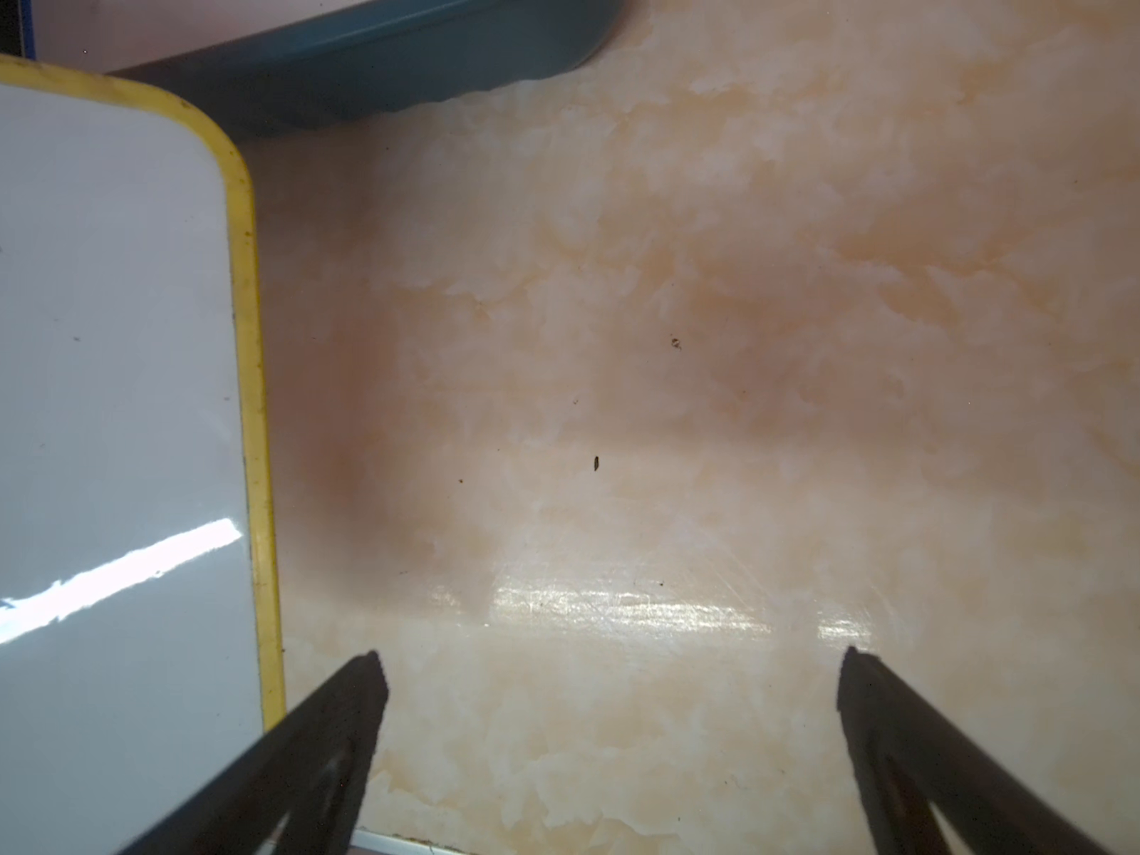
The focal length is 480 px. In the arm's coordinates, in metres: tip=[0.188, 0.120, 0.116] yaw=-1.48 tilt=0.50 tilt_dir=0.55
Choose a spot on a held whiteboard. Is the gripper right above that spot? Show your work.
Held whiteboard: at (68, 370)
Where the gripper would land: (666, 543)
Offset right in the picture ~ -0.128 m
Offset up in the picture ~ 0.060 m
Picture right, in the arm's axes = (cos(yaw), sin(yaw)) = (cos(-1.48), sin(-1.48)) = (0.091, -0.996)
Picture up, in the arm's axes = (-sin(yaw), cos(yaw)) = (0.996, 0.091)
Move = offset right * picture right + offset up * picture up = -0.128 * (0.091, -0.996) + 0.060 * (0.996, 0.091) = (0.048, 0.133) m
Goal = tip + move = (0.188, 0.120) + (0.048, 0.133) = (0.236, 0.253) m
Length of the move = sqrt(0.048**2 + 0.133**2) = 0.141 m
Lined up (within 0.02 m)? 0.141 >= 0.02, so no
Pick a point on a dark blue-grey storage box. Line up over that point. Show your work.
Dark blue-grey storage box: at (400, 66)
Where the gripper would land: (666, 543)
Offset right in the picture ~ -0.103 m
Offset up in the picture ~ 0.179 m
Picture right, in the arm's axes = (cos(yaw), sin(yaw)) = (cos(-1.48), sin(-1.48)) = (0.091, -0.996)
Picture up, in the arm's axes = (-sin(yaw), cos(yaw)) = (0.996, 0.091)
Move = offset right * picture right + offset up * picture up = -0.103 * (0.091, -0.996) + 0.179 * (0.996, 0.091) = (0.169, 0.119) m
Goal = tip + move = (0.188, 0.120) + (0.169, 0.119) = (0.357, 0.239) m
Length of the move = sqrt(0.169**2 + 0.119**2) = 0.207 m
Lined up already (within 0.02 m)? 0.207 >= 0.02, so no
